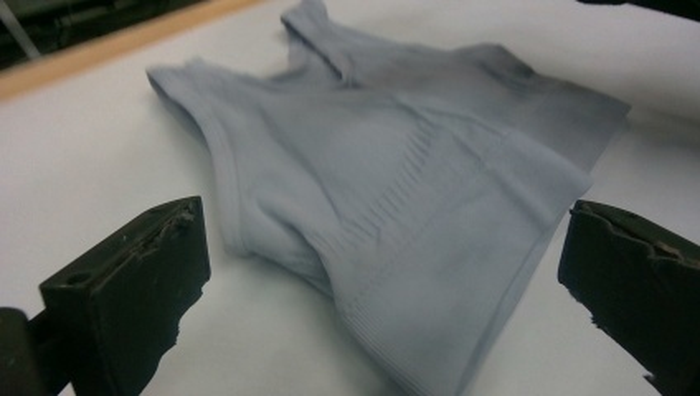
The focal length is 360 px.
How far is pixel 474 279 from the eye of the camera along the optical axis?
0.192 m

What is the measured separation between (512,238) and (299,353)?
0.447 feet

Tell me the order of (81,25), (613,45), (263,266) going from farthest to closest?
(81,25) → (613,45) → (263,266)

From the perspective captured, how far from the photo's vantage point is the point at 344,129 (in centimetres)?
22.1

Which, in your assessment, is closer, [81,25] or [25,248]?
[25,248]

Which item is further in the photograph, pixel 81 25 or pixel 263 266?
pixel 81 25

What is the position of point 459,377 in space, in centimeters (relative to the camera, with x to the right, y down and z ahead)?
(4.8, 7.9, 15.8)

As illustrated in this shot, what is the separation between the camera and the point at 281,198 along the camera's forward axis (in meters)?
0.199

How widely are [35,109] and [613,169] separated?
46.5cm

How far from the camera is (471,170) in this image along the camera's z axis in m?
0.214

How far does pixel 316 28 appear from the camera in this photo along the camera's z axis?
1.180 feet

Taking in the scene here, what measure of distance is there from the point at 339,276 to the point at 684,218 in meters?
0.233

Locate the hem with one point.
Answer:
(463, 329)

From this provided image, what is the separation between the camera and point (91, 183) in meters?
0.248

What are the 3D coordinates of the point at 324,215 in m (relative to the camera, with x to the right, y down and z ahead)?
(-0.014, 0.009, 0.193)

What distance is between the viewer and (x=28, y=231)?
22.2 centimetres

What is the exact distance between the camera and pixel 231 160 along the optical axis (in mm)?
211
